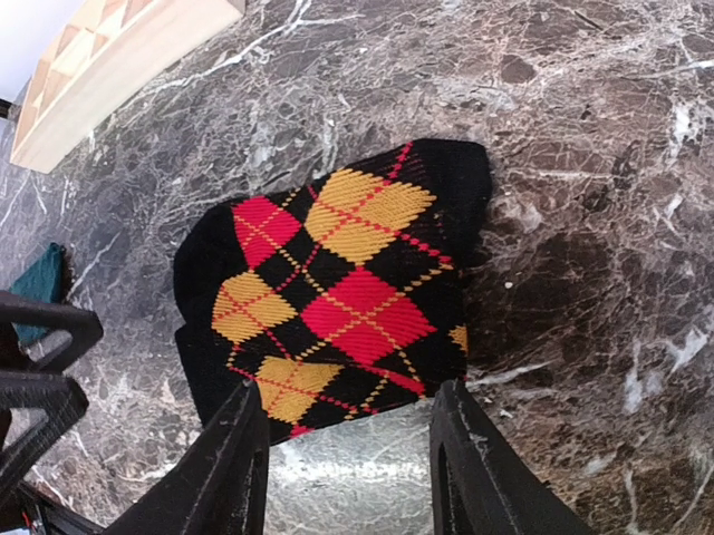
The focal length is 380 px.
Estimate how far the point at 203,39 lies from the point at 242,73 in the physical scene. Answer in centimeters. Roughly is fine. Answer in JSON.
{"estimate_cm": 7}
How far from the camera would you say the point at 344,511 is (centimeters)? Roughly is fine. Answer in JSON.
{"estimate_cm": 15}
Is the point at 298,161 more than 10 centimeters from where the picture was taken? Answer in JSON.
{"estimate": true}
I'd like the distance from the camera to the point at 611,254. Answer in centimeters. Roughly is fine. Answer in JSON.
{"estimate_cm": 12}
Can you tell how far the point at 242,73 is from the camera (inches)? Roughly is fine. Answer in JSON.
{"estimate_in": 8}
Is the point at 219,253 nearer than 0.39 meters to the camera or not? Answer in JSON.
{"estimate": true}
